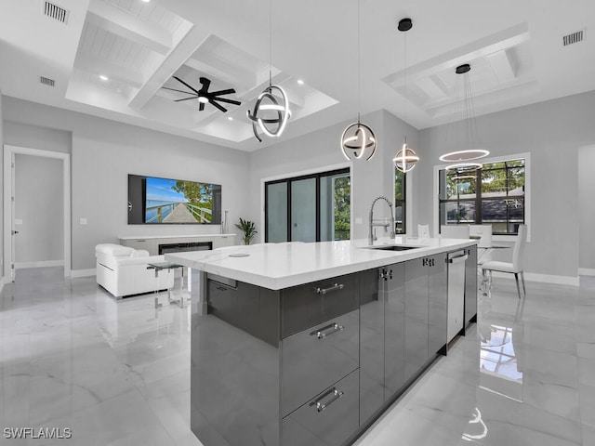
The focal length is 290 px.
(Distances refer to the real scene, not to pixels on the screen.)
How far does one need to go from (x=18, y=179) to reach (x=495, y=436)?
31.5 feet

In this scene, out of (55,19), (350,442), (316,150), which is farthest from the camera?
(316,150)

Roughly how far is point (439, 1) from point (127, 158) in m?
6.01

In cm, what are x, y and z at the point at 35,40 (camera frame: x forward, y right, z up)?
(331, -304, 212)

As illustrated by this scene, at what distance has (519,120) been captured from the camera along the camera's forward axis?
534 centimetres

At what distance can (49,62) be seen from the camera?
3.76m

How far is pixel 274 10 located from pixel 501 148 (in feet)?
16.4

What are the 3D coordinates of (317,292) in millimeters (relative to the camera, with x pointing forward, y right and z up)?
(1124, 79, -273)

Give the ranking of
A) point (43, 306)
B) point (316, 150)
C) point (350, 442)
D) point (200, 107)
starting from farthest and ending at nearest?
point (316, 150) > point (200, 107) > point (43, 306) > point (350, 442)

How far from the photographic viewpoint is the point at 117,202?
233 inches

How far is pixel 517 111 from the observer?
5.34 meters

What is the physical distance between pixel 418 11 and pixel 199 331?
141 inches

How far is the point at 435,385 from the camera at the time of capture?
185cm

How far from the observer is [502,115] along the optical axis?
18.1ft

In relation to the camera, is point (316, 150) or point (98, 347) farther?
point (316, 150)

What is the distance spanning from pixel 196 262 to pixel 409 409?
4.69 feet

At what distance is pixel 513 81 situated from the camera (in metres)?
4.83

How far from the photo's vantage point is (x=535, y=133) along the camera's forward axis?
5.18 meters

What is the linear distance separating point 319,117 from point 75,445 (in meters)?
5.64

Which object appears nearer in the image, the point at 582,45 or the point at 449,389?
the point at 449,389

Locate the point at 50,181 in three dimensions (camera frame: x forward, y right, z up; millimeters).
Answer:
(7203, -6235, 1045)

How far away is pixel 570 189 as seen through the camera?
483 cm

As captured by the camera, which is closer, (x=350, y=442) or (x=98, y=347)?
(x=350, y=442)
